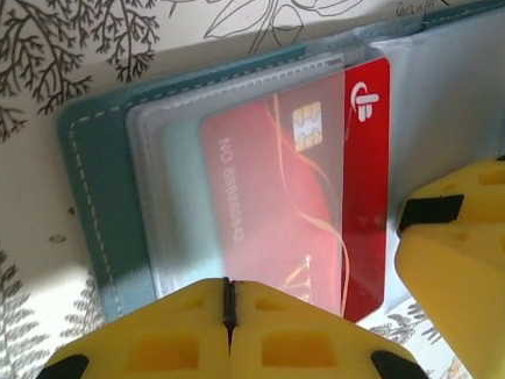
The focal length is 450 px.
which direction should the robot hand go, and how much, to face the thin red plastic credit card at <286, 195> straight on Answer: right by 0.014 m, up by 0.010 m
